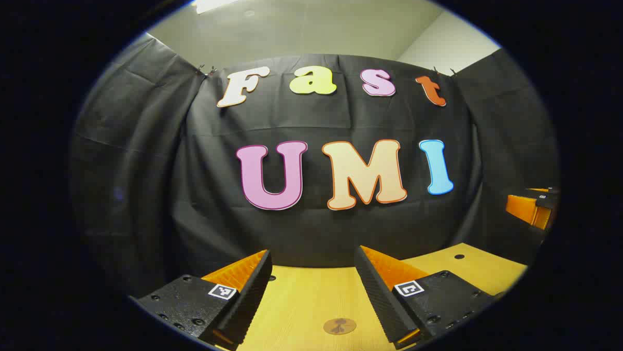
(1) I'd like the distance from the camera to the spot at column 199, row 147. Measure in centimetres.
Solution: 69.0 centimetres.
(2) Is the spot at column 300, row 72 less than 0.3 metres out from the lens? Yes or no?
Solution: No.
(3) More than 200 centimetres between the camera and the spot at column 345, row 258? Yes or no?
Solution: No.
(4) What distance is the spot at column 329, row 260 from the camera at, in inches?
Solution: 25.1 inches.
